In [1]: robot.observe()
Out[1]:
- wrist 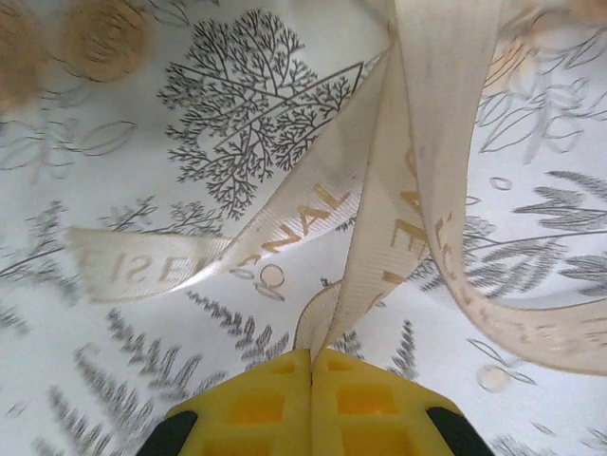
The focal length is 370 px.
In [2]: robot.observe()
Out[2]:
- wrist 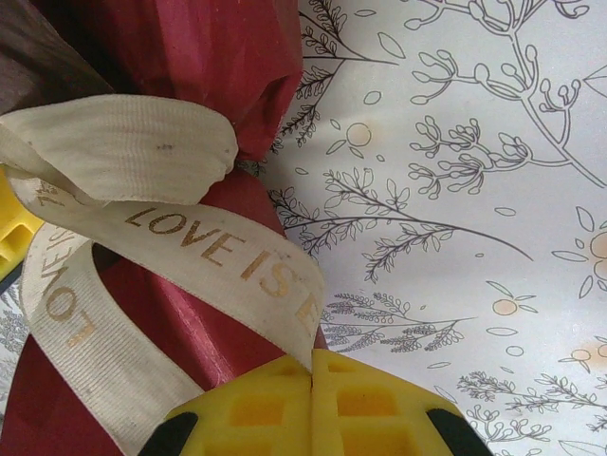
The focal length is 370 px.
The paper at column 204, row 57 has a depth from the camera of 8.3 centimeters.
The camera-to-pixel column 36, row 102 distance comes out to 8.5 centimeters.
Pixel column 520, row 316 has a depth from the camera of 14.7 centimeters.
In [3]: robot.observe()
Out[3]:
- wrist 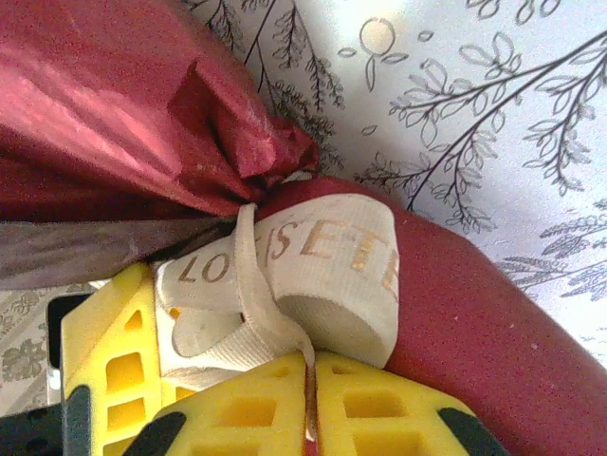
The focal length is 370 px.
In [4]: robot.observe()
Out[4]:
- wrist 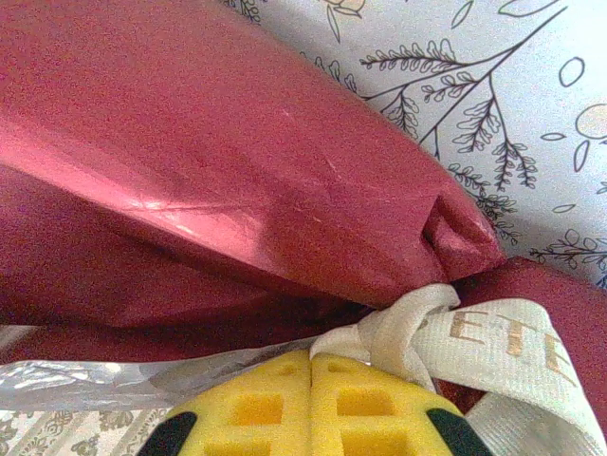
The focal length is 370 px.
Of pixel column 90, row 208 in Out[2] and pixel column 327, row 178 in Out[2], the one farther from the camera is pixel column 327, row 178 in Out[2].
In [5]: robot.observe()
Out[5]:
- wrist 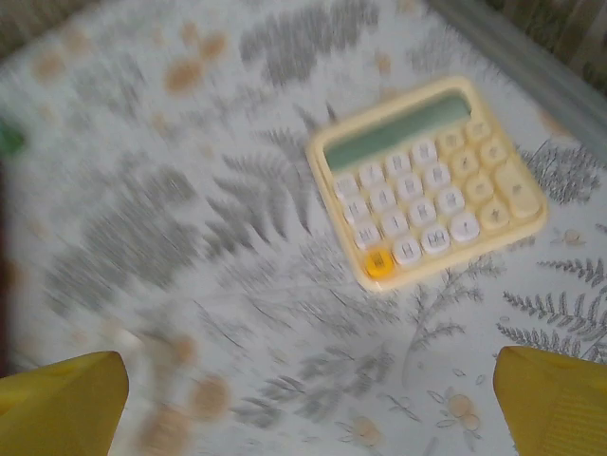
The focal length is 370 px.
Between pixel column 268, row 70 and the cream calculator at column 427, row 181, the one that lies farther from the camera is pixel column 268, row 70.
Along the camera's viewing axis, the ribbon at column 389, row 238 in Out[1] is 10.7 centimeters out.
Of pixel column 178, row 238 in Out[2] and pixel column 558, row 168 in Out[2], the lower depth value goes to pixel column 178, row 238 in Out[2].
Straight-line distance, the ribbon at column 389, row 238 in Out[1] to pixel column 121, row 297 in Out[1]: 8.9 centimeters.
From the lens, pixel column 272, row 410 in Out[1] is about 7.2 centimeters away.
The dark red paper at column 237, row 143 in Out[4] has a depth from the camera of 6.4 centimeters.
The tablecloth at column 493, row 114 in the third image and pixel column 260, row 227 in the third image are 6.6 centimeters apart.
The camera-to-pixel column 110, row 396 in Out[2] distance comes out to 9.5 centimeters.
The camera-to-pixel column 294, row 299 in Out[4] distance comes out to 10.7 centimeters.
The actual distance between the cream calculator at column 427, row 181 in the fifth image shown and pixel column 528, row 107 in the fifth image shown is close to 10.4 centimeters.
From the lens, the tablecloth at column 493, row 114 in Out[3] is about 9.0 centimeters away.
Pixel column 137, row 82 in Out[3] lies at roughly 7.1 centimeters from the camera.
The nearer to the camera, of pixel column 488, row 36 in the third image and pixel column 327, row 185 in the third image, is pixel column 488, row 36 in the third image.
